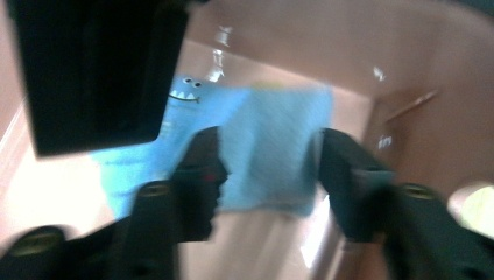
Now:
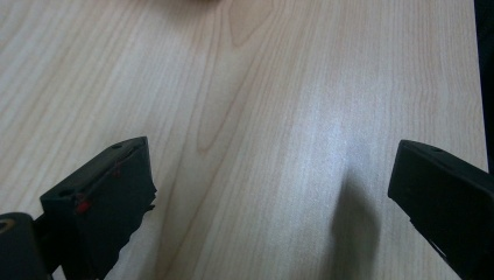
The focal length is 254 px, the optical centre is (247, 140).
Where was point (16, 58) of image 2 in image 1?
out of view
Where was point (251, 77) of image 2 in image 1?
out of view
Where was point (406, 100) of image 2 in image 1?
out of view
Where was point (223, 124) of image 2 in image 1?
out of view
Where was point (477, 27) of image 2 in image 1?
out of view
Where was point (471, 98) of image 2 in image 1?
out of view
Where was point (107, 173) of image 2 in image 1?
on the gripper
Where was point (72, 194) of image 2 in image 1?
on the gripper
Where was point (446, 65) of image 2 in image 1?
out of view
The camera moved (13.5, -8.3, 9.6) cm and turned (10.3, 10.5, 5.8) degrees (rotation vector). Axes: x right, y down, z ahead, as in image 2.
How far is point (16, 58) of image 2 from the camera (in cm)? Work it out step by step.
Same point in image 1: out of view, so can't triangulate
Depth by eye ≈ 12.2 cm
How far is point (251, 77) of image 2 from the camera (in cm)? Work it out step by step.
Same point in image 1: out of view, so can't triangulate
Depth by eye ≈ 12.4 cm
